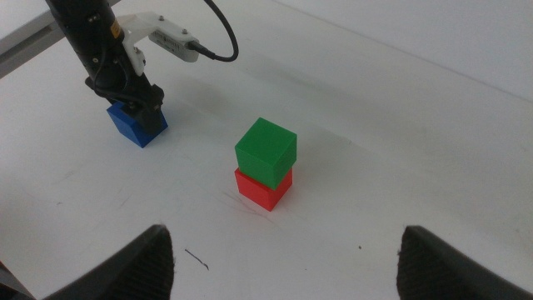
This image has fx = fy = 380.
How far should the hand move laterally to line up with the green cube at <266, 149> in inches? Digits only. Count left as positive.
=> 0.3
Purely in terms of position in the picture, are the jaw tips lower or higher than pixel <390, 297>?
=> higher
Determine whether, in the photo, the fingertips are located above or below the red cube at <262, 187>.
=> below
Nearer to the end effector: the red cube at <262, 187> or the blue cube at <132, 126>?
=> red cube
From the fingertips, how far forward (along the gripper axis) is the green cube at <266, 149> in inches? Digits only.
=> 11.0
